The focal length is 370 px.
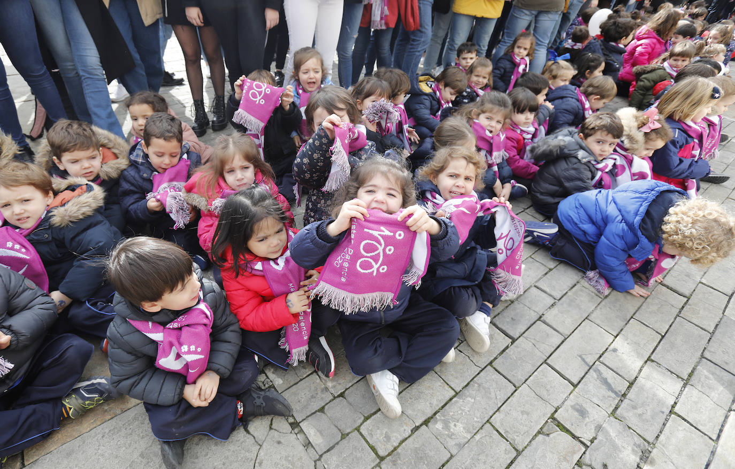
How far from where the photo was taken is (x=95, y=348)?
214cm

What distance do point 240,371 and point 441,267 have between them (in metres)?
1.28

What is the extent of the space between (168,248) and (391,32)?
424 centimetres

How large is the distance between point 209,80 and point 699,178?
21.3ft

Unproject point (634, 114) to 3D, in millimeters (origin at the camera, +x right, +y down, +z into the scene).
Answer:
(2523, -1134, 3523)

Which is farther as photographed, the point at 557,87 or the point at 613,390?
the point at 557,87

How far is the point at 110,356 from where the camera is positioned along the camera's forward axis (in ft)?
5.35

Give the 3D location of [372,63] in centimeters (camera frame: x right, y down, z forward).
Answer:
(8, -256, 558)

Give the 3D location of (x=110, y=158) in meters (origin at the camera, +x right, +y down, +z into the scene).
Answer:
(-1.77, -0.52, 2.56)

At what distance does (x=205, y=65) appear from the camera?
20.1 ft

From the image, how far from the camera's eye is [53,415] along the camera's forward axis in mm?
1738

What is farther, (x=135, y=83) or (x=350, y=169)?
(x=135, y=83)

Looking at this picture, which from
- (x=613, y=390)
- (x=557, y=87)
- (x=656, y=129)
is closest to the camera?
(x=613, y=390)

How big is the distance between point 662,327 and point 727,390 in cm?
48

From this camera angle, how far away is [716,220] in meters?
2.39

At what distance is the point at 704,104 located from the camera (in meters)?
3.65

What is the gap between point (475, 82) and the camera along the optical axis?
4449 mm

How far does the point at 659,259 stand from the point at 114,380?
347cm

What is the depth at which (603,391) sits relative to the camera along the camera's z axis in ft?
7.10

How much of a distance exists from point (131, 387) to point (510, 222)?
212cm

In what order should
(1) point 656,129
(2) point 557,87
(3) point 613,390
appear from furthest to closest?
(2) point 557,87 > (1) point 656,129 > (3) point 613,390

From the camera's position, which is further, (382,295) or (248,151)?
(248,151)

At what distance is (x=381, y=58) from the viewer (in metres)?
4.98
